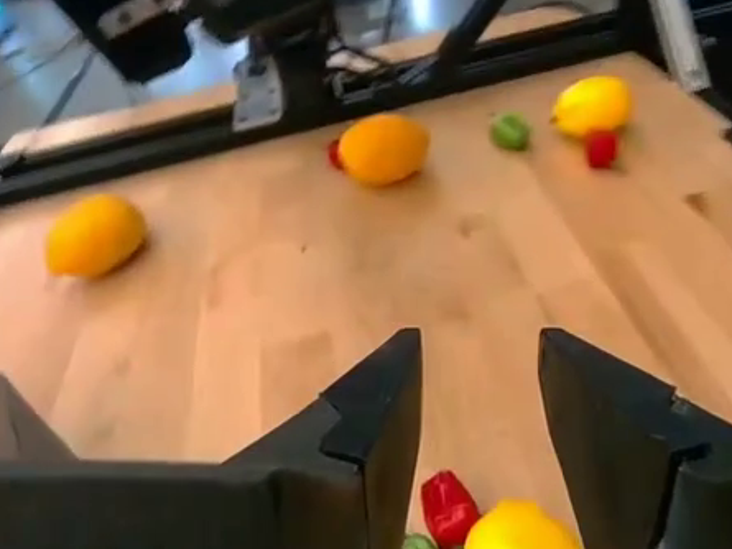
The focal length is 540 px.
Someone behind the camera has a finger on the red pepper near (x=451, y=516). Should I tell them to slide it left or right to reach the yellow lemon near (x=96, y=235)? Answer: left
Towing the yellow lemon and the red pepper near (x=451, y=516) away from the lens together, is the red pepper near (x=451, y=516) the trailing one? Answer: yes
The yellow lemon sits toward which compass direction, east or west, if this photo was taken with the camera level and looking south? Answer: east
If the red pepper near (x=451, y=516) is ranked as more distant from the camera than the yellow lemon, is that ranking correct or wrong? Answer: wrong
